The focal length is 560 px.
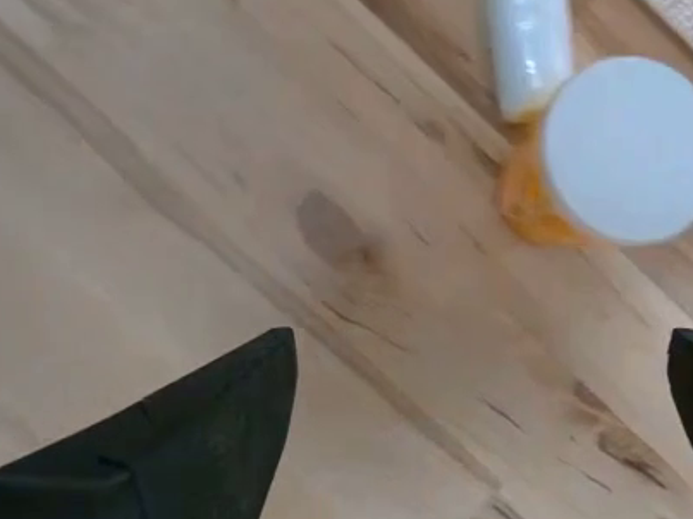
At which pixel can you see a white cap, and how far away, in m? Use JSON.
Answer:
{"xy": [614, 160], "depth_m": 0.124}

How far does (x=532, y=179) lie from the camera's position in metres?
0.141

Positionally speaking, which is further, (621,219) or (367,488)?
(367,488)

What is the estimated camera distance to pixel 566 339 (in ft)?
0.610

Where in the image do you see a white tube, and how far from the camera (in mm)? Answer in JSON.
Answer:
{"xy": [520, 21], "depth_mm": 171}

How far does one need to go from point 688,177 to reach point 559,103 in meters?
0.036

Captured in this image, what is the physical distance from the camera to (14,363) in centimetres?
19.3

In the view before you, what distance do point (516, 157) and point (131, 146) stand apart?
0.411ft

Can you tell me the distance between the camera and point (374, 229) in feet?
0.625

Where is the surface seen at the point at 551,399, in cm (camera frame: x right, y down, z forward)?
(7.1, 4.9, 18.6)

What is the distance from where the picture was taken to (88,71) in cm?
19.7

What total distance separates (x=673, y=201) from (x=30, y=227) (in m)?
0.191

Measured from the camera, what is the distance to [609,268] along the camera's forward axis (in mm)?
186

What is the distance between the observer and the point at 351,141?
0.192 meters

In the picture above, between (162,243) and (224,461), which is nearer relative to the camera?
(224,461)

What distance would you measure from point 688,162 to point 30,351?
0.201 metres

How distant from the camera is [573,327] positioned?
0.186 meters

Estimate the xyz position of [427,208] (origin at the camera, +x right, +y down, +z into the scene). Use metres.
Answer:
(0.028, -0.017, 0.190)

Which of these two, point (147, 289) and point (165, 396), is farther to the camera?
point (147, 289)
